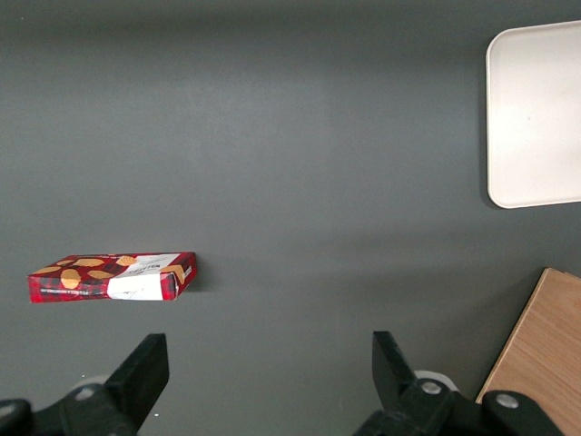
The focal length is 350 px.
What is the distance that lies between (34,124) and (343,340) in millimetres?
603

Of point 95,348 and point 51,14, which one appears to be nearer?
point 51,14

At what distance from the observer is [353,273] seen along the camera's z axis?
57.7 cm

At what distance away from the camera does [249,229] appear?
0.566 m

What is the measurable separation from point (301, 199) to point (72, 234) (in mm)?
376

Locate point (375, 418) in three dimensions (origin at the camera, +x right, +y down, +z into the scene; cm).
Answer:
(2.0, 4.7, 8.4)

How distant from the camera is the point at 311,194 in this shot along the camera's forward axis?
556 millimetres

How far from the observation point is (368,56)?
52.3 cm

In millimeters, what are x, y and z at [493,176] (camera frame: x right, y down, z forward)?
(312, -72, 546)

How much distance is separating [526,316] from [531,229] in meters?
0.139

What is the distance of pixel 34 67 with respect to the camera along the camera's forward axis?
0.531 meters

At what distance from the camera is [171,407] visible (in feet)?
2.043

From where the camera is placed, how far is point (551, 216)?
22.02 inches

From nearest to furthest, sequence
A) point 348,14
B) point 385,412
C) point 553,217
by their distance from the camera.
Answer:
point 385,412 → point 348,14 → point 553,217

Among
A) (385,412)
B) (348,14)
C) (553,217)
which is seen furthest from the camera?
(553,217)

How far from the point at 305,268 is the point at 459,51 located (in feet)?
1.327

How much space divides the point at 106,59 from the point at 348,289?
519 mm

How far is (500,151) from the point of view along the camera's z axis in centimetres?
54.1

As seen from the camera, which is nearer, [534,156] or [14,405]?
[14,405]

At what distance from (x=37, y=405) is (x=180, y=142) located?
56.3 centimetres

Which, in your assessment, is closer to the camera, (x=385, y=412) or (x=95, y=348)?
(x=385, y=412)

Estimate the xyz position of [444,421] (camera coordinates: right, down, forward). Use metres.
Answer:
(0.038, 0.050, 0.089)

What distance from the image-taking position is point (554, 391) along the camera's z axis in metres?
0.485
